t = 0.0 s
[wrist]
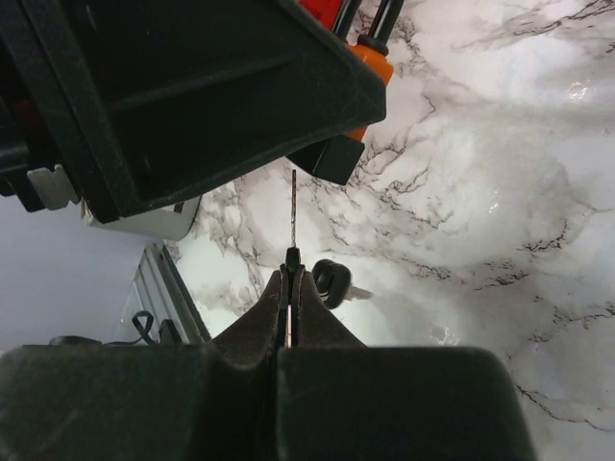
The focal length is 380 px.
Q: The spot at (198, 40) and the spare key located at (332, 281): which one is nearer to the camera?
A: spot at (198, 40)
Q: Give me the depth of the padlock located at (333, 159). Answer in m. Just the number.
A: 0.125
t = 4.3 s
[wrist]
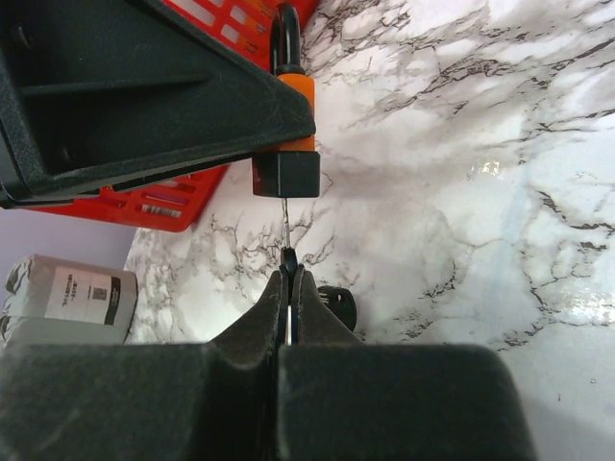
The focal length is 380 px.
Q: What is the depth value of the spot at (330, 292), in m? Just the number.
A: 0.170
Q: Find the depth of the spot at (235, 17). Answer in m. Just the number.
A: 0.283
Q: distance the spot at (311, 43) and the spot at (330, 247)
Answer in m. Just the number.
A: 0.181
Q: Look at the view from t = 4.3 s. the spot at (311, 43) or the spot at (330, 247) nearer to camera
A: spot at (330, 247)
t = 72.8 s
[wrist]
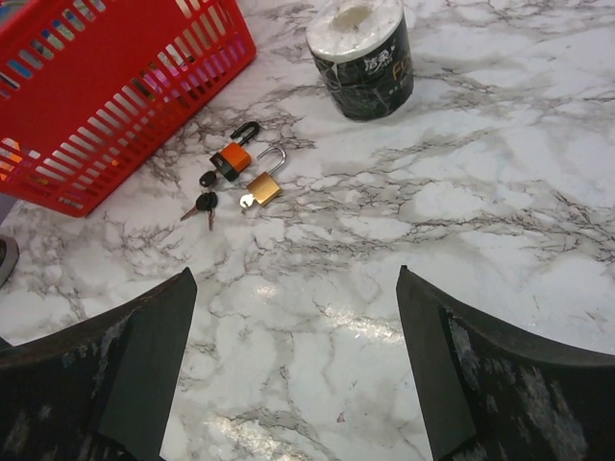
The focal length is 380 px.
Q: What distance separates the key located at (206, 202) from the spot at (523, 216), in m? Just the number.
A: 0.356
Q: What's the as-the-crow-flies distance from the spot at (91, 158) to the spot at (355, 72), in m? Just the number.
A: 0.376
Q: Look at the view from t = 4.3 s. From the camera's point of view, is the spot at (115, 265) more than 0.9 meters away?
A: Nope.
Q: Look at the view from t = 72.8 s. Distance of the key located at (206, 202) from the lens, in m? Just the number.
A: 0.480
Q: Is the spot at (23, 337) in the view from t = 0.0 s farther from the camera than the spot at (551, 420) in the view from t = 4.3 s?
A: Yep.
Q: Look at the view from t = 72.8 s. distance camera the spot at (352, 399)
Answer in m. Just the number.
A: 0.331
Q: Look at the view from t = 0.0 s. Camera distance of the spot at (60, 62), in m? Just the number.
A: 0.063
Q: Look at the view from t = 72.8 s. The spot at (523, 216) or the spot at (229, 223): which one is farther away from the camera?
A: spot at (229, 223)
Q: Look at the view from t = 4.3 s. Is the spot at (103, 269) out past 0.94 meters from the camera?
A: Nope.
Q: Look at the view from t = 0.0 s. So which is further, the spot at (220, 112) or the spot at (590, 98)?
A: spot at (590, 98)
